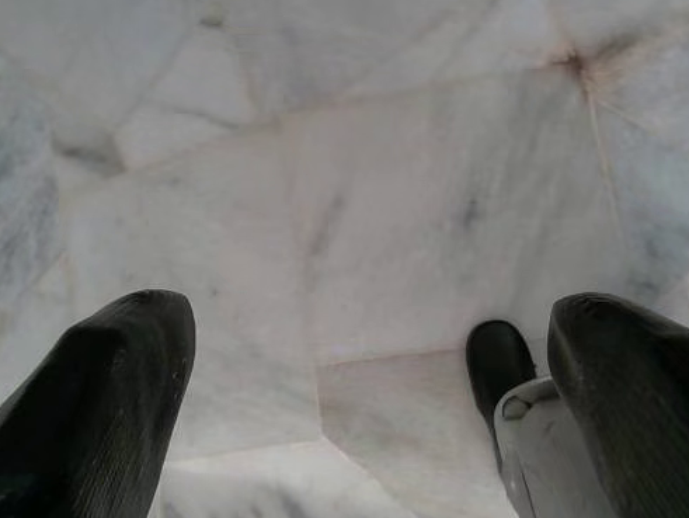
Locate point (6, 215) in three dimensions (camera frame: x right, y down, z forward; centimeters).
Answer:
(-48.8, -6.3, 81.2)

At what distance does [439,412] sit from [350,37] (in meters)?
0.49

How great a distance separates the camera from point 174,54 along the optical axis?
0.80 meters

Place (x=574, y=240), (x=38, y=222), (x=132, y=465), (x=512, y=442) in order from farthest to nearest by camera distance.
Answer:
1. (x=38, y=222)
2. (x=574, y=240)
3. (x=512, y=442)
4. (x=132, y=465)

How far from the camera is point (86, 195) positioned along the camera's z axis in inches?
31.10

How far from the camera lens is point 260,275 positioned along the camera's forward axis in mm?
725

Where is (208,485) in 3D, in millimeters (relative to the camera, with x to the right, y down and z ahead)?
(-170, 283, 705)

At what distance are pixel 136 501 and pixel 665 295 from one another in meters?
0.71

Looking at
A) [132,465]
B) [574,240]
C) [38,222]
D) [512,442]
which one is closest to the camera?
[132,465]

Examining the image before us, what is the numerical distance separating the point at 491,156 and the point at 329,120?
0.21m

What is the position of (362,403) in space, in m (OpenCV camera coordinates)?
(0.022, 0.174, 0.685)

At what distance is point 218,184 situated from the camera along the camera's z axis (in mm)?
752

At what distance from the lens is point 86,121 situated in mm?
812

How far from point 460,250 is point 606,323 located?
61.9cm

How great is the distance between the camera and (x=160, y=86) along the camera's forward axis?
79.7cm

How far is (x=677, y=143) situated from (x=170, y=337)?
2.446ft

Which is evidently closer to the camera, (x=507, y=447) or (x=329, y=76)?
(x=507, y=447)

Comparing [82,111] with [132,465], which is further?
[82,111]

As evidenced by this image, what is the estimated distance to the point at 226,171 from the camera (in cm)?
75.3

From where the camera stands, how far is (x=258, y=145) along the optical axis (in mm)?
751

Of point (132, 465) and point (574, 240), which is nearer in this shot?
point (132, 465)

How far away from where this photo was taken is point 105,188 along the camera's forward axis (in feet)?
2.58

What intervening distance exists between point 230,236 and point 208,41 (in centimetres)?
28.3
